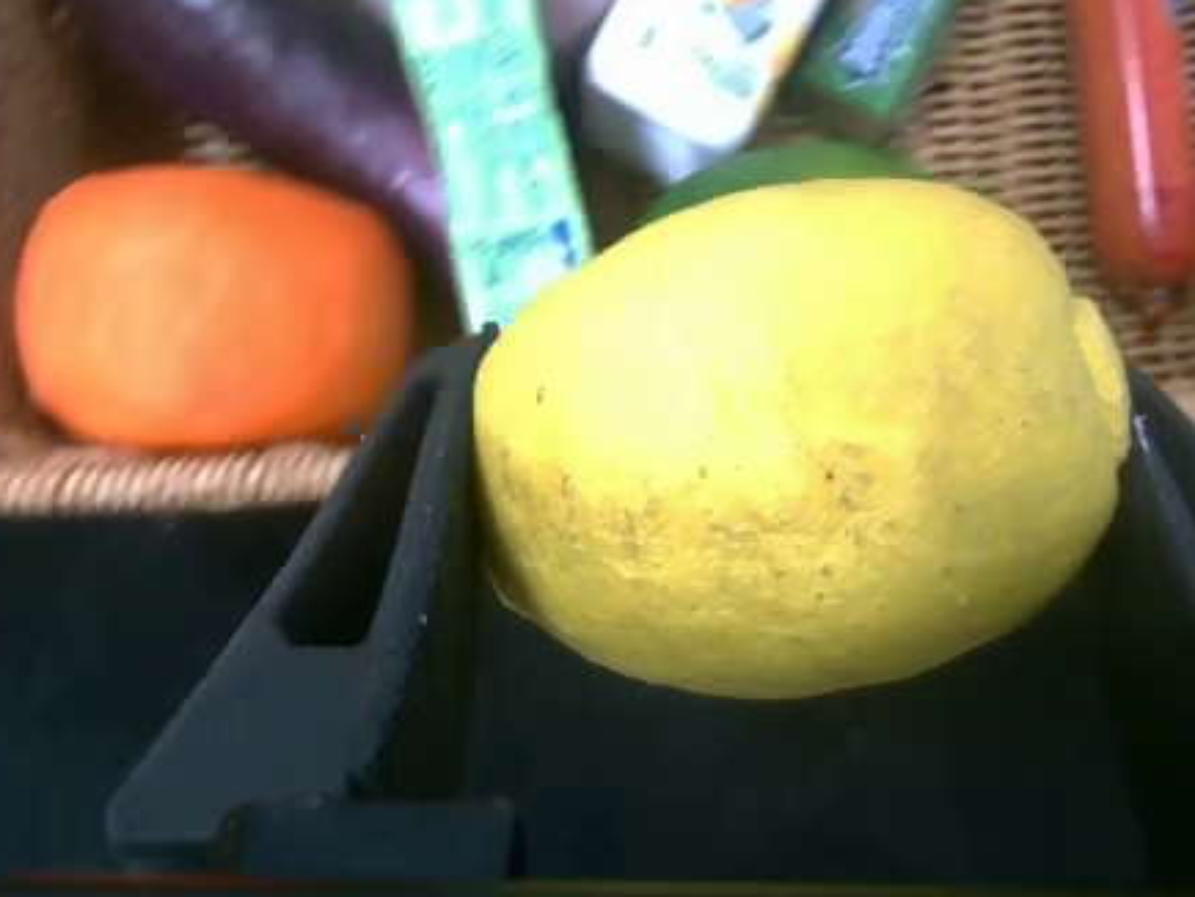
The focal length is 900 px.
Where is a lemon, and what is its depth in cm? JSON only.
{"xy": [802, 403], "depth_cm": 8.1}
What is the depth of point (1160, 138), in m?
0.231
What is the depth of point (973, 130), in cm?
25.5
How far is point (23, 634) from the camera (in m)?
0.219
